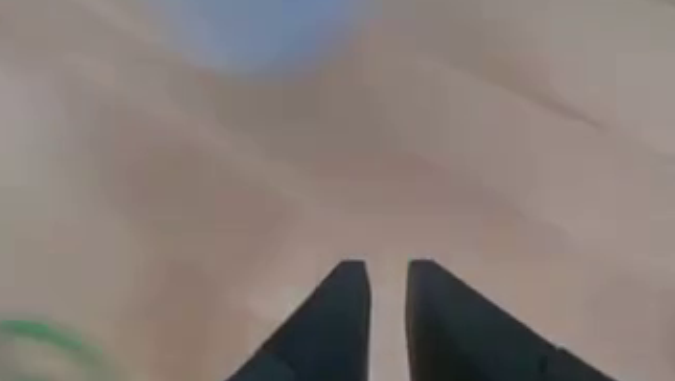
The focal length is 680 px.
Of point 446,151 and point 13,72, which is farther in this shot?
point 13,72

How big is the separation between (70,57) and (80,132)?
5.4cm

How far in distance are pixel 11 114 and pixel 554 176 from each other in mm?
284

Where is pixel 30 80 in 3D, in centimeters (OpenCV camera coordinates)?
(-17.3, -6.2, 37.5)

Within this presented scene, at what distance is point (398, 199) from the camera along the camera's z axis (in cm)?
29.1

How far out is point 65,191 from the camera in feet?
1.095

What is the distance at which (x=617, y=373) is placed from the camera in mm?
241

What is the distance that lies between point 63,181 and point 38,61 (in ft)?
0.285

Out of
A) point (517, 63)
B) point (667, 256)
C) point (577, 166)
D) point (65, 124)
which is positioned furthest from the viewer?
point (65, 124)

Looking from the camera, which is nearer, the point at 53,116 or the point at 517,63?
the point at 517,63

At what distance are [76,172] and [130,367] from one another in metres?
0.109

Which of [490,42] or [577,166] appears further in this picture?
[490,42]

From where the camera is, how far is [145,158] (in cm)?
33.2

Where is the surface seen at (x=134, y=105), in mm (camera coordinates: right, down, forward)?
(-105, -44, 349)

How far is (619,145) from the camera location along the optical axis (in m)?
0.280

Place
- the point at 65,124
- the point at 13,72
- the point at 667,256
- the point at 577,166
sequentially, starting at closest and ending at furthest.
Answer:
the point at 667,256 → the point at 577,166 → the point at 65,124 → the point at 13,72

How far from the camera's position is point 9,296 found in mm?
314

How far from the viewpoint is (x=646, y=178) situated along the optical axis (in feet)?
0.889

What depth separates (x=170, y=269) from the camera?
301 millimetres

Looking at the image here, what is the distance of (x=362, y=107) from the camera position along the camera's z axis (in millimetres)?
316

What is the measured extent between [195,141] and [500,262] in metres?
0.155

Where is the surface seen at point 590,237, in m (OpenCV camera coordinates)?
(0.097, 0.018, 0.265)

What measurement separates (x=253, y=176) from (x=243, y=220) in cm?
2.2
